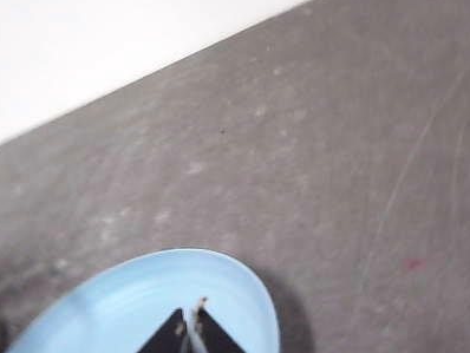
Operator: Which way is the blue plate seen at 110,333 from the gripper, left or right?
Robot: Pretty sure it's left.
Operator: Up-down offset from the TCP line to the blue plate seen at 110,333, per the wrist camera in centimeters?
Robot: Shift 12.6 cm down to line up.
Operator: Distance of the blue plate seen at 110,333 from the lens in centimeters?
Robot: It's roughly 35.3 cm from the lens.
